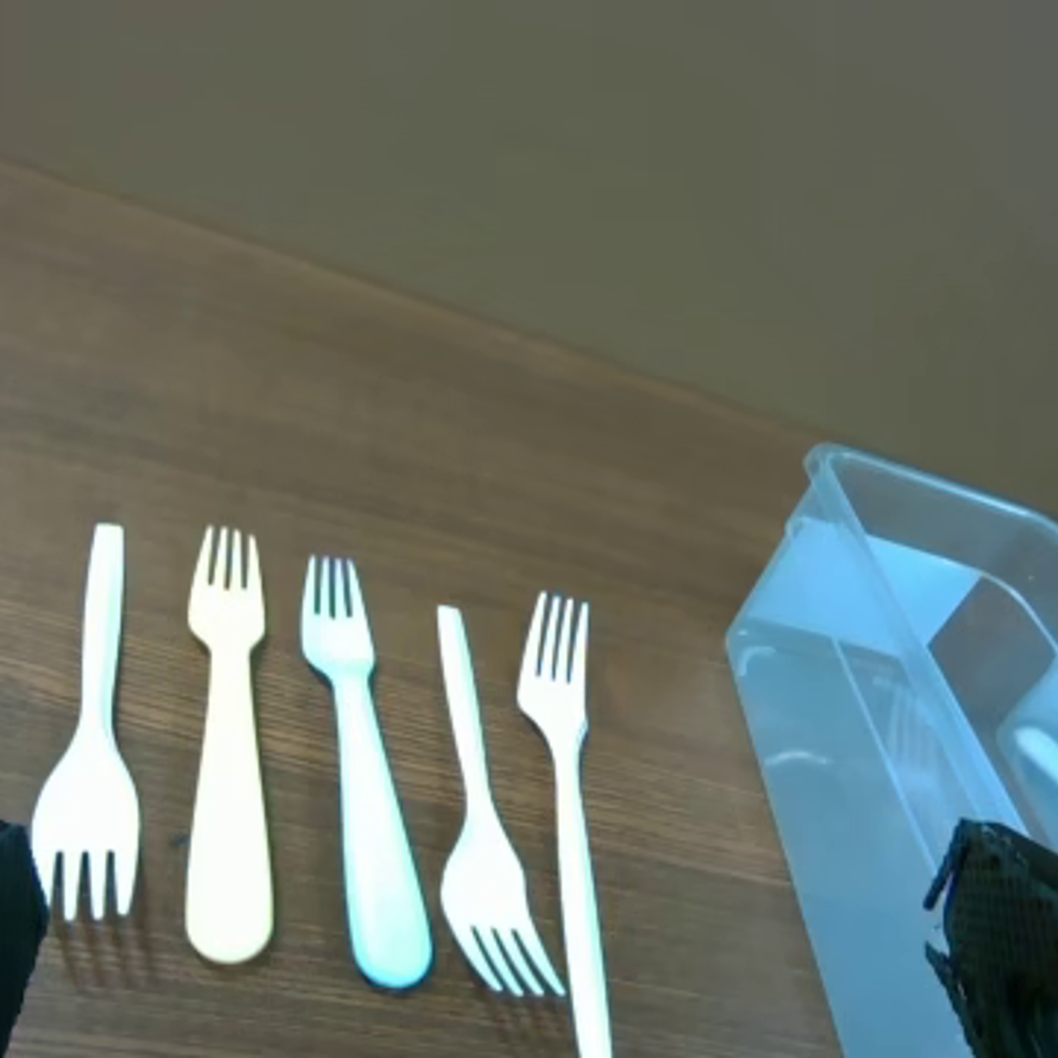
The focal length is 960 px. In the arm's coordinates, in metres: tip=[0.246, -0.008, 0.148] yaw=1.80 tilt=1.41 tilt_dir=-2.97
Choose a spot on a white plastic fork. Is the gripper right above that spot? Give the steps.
White plastic fork: pixel (89, 794)
Going straight down, the gripper lands: below the image
Offset right in the image ≈ -0.060 m
Offset up in the image ≈ 0.111 m
Image right, in the arm's axes = (cos(yaw), sin(yaw)) = (cos(1.80), sin(1.80)) = (-0.227, 0.974)
Image up, in the arm's axes = (-sin(yaw), cos(yaw)) = (-0.974, -0.227)
Move = offset right · image right + offset up · image up = -0.060 · (-0.227, 0.974) + 0.111 · (-0.974, -0.227) = (-0.094, -0.084) m
Goal = tip + move = (0.246, -0.008) + (-0.094, -0.084) = (0.152, -0.092) m
Distance to move = √((-0.094)² + (-0.084)²) = 0.126 m
Lined up (within 0.02 m)? 0.126 ≥ 0.02, so no
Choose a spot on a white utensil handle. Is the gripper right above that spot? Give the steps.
White utensil handle: pixel (389, 927)
Going straight down, the gripper lands: below the image
Offset right in the image ≈ 0.026 m
Offset up in the image ≈ 0.090 m
Image right, in the arm's axes = (cos(yaw), sin(yaw)) = (cos(1.80), sin(1.80)) = (-0.227, 0.974)
Image up, in the arm's axes = (-sin(yaw), cos(yaw)) = (-0.974, -0.227)
Move = offset right · image right + offset up · image up = 0.026 · (-0.227, 0.974) + 0.090 · (-0.974, -0.227) = (-0.094, 0.005) m
Goal = tip + move = (0.246, -0.008) + (-0.094, 0.005) = (0.152, -0.003) m
Distance to move = √((-0.094)² + 0.005²) = 0.094 m
Lined up (within 0.02 m)? 0.094 ≥ 0.02, so no
